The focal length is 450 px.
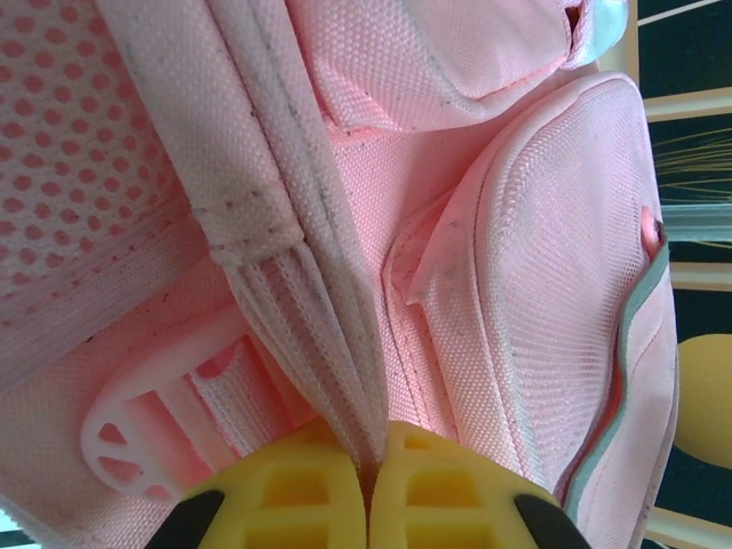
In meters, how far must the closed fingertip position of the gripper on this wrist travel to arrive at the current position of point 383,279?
0.049

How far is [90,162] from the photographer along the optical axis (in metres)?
0.072

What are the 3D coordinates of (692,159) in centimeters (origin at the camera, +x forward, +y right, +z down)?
(57.3, 42.1, -15.1)

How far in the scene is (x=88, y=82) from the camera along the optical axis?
2.70 inches

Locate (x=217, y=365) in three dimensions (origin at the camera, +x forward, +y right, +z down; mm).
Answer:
(90, -29, 17)

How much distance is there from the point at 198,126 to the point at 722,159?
27.61 inches

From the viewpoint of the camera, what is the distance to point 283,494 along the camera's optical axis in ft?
0.230

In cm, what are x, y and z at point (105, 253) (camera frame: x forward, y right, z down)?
(7.8, -4.5, -0.4)

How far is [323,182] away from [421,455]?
0.047 meters

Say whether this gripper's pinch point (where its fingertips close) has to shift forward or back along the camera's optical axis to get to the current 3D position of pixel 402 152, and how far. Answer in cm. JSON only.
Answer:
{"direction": "forward", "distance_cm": 3.5}

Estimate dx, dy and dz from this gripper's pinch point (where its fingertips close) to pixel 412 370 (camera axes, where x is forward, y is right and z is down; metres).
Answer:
(0.039, 0.013, -0.007)

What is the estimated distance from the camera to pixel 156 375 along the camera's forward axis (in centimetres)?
8.6

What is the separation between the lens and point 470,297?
11.9 centimetres

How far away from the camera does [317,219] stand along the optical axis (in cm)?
6.9

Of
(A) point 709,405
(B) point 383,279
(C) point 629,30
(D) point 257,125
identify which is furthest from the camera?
(A) point 709,405

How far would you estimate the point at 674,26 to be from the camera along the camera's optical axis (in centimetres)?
40.7

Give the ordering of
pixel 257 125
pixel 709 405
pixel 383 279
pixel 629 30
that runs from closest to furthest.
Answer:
pixel 257 125, pixel 383 279, pixel 629 30, pixel 709 405

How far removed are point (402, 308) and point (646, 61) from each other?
0.474 metres

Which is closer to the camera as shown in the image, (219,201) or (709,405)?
(219,201)

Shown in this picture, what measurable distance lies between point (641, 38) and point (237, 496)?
526 mm

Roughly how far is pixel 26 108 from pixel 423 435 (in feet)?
0.272

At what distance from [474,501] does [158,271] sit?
0.066 metres

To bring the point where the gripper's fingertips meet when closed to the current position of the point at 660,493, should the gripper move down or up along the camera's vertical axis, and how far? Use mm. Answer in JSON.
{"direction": "down", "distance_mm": 256}

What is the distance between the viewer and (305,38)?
0.074 meters

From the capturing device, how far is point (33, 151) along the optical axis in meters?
0.069

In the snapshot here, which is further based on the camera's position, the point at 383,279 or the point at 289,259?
the point at 383,279

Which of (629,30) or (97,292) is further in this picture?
(629,30)
